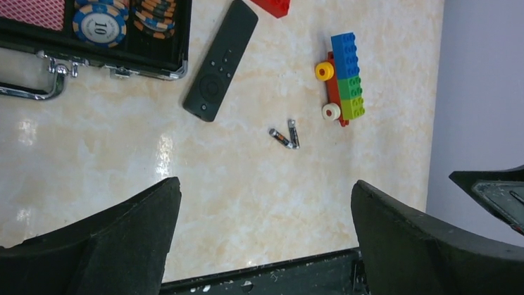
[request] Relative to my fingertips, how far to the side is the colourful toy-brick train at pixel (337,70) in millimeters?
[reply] right 113
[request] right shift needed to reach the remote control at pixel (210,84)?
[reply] no
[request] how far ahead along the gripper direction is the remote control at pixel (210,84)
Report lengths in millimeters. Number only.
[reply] 191
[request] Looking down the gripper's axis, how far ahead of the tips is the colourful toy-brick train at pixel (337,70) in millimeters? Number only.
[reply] 304
